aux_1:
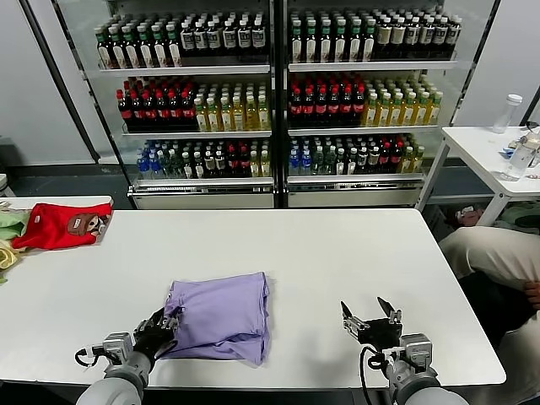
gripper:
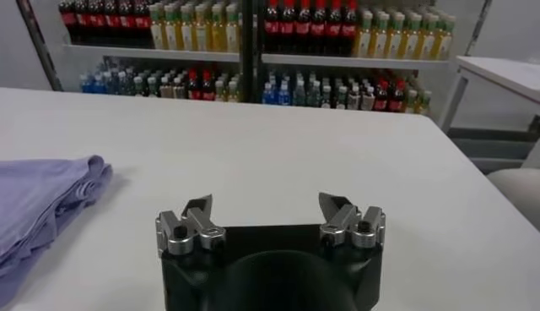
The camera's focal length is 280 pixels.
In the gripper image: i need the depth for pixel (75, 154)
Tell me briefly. Somewhere near 43.3cm.
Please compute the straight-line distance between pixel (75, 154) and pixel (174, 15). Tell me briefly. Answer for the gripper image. They're about 107.9cm apart.
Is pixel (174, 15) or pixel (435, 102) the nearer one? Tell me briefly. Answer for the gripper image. The nearer one is pixel (174, 15).
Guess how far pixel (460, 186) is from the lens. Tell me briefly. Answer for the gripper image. The depth is 40.4cm.
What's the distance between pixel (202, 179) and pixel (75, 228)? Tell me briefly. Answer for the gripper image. That's roughly 15.7cm.
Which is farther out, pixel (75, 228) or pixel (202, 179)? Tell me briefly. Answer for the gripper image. Pixel (202, 179) is the more distant one.
